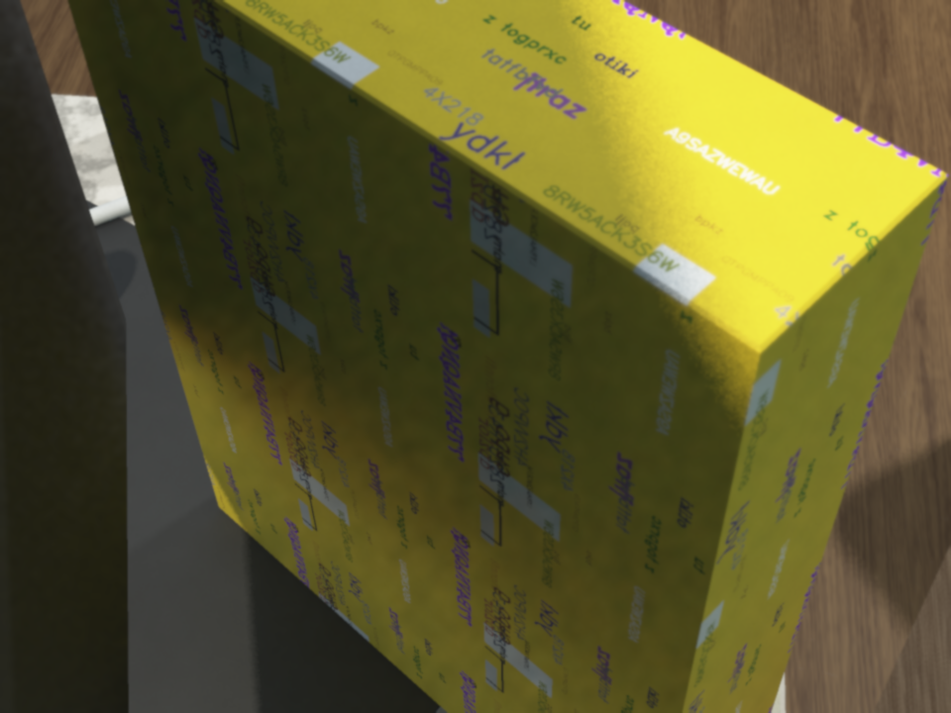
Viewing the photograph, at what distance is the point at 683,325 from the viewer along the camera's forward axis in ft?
0.796

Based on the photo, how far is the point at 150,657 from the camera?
0.493 metres

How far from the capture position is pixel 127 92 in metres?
0.358

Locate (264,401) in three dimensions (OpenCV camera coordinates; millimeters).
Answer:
(-64, 14, 423)

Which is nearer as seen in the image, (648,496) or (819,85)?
(648,496)

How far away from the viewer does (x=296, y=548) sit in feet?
1.608

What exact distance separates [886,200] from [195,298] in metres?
0.225

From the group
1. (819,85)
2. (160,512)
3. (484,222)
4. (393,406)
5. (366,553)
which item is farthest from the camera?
(819,85)

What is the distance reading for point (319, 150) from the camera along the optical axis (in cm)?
30.1

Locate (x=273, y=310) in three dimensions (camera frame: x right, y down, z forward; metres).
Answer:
(-0.054, -0.012, 0.374)

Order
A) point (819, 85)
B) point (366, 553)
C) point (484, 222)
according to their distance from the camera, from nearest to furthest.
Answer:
1. point (484, 222)
2. point (366, 553)
3. point (819, 85)

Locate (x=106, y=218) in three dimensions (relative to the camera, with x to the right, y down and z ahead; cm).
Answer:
(-16.6, -6.2, 62.7)

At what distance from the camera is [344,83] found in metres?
0.277

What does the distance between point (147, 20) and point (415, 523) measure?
15.5cm

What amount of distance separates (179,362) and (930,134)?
148.0cm

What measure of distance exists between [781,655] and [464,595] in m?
0.092

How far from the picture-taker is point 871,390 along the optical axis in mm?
303

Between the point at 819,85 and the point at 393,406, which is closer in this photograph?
the point at 393,406

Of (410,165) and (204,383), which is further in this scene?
(204,383)

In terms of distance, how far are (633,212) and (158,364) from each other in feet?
1.195

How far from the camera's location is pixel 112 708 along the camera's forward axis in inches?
13.60

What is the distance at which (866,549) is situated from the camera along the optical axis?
137.1cm

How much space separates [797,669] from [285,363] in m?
1.008
